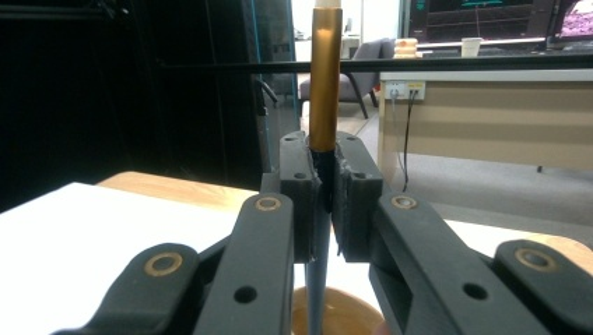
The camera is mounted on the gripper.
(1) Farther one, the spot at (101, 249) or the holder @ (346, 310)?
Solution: the spot at (101, 249)
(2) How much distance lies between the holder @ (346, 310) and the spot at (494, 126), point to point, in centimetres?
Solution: 136.8 cm
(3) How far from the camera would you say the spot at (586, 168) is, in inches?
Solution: 46.9 in
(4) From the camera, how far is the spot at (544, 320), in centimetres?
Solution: 4.9 cm
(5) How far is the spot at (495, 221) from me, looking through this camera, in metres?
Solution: 1.490 m
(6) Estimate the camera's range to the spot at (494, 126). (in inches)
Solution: 50.2 in
